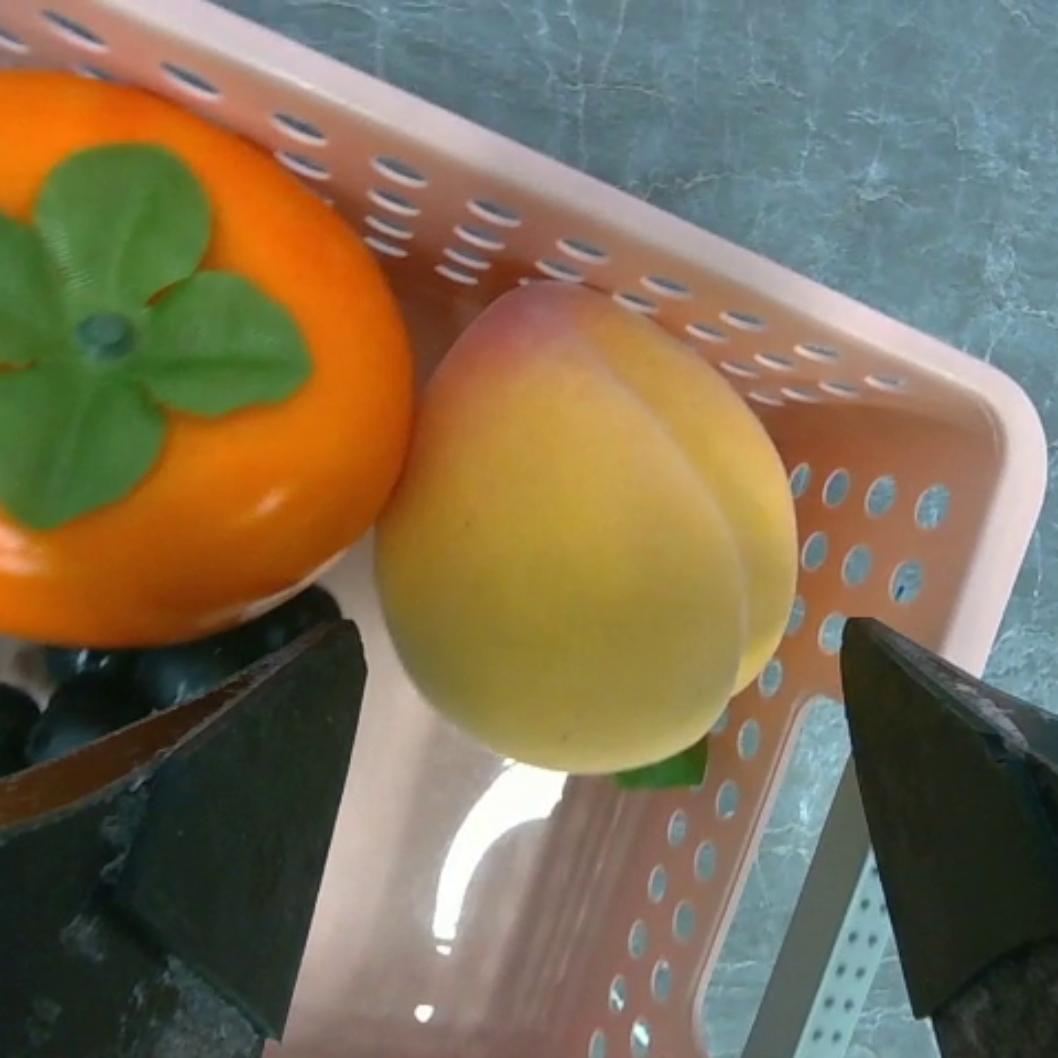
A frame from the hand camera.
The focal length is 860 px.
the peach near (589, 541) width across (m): 0.073
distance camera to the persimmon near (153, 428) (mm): 108
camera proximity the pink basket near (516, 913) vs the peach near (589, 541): peach
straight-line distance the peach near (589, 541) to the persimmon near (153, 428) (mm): 61
